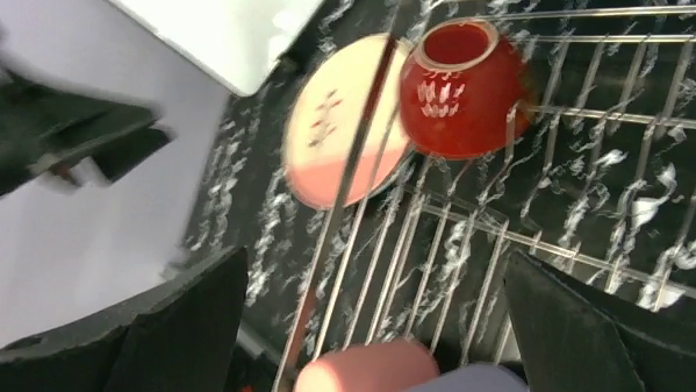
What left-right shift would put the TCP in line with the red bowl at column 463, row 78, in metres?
Right 0.065 m.
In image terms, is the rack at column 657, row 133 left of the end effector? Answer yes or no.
No.
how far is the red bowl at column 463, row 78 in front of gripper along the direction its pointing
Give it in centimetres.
Around 19.5 cm.
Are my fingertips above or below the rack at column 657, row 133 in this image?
Below.
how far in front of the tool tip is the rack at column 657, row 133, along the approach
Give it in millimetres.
Around 174 mm.
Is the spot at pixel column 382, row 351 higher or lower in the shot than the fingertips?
Lower.
